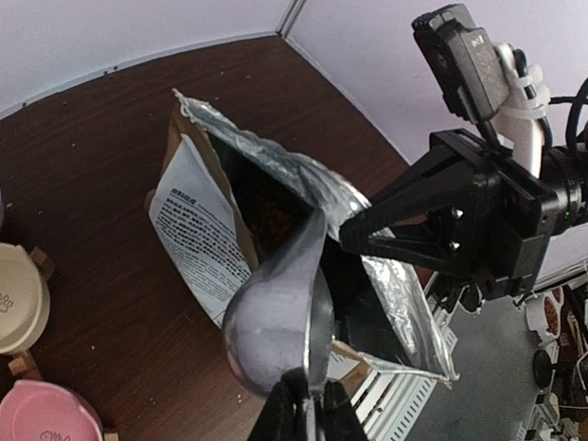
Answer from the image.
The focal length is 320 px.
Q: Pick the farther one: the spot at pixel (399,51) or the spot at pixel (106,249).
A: The spot at pixel (399,51).
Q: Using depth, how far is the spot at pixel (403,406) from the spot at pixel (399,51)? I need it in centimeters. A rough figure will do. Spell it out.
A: Seventy-five centimetres.
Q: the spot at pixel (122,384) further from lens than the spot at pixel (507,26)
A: No.
